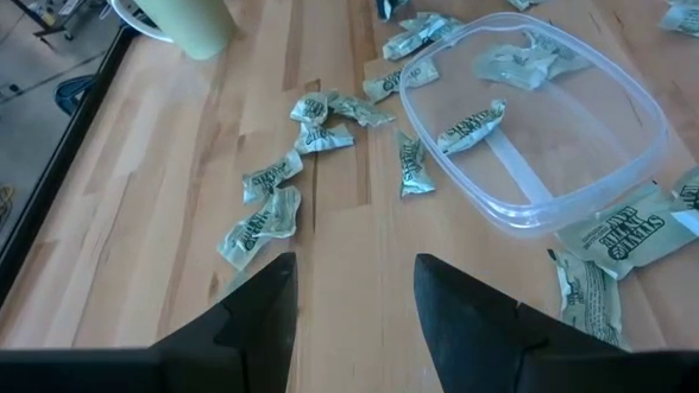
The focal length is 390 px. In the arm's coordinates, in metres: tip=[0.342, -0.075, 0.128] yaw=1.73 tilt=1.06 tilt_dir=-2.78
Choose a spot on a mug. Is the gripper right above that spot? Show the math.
Mug: pixel (188, 10)
Spot straight below the gripper: (425, 377)
Offset right in the picture ~ -0.188 m
Offset up in the picture ~ 0.392 m
Picture right, in the arm's axes = (cos(yaw), sin(yaw)) = (cos(1.73), sin(1.73)) = (-0.159, 0.987)
Picture up, in the arm's axes = (-sin(yaw), cos(yaw)) = (-0.987, -0.159)
Move = offset right * picture right + offset up * picture up = -0.188 * (-0.159, 0.987) + 0.392 * (-0.987, -0.159) = (-0.357, -0.248) m
Goal = tip + move = (0.342, -0.075) + (-0.357, -0.248) = (-0.015, -0.323) m
Length of the move = sqrt((-0.357)**2 + (-0.248)**2) = 0.435 m
Lined up (within 0.02 m)? 0.435 >= 0.02, so no
